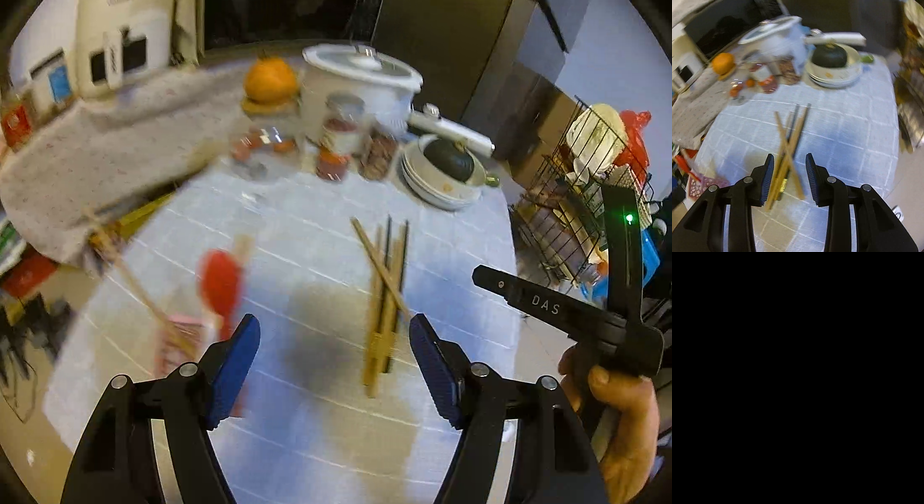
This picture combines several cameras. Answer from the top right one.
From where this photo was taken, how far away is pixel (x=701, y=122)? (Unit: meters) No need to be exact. 0.55
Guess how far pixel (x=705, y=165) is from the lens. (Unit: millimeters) 316
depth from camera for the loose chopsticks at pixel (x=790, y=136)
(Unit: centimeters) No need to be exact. 29
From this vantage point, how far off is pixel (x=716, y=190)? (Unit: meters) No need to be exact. 0.06
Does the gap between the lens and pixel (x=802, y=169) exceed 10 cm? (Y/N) Y.
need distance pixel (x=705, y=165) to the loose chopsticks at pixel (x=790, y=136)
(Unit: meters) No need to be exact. 0.33
